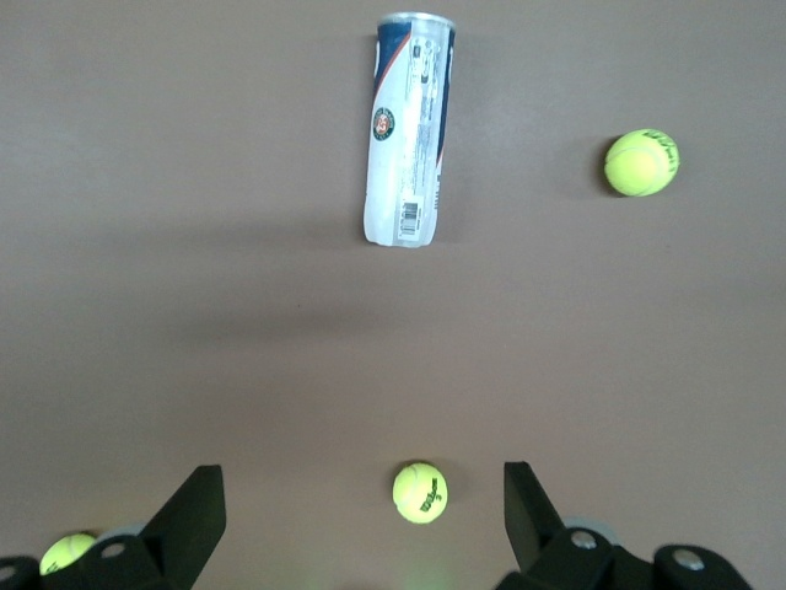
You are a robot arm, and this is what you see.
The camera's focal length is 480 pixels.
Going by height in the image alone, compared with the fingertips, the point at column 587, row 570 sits lower.
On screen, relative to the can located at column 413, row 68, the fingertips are lower.
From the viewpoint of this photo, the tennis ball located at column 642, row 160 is 467 mm away.
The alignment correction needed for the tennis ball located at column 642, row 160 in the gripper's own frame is 258 mm to the right and 159 mm up.
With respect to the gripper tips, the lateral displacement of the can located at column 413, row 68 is 29 mm to the right.
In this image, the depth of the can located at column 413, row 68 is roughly 425 mm.
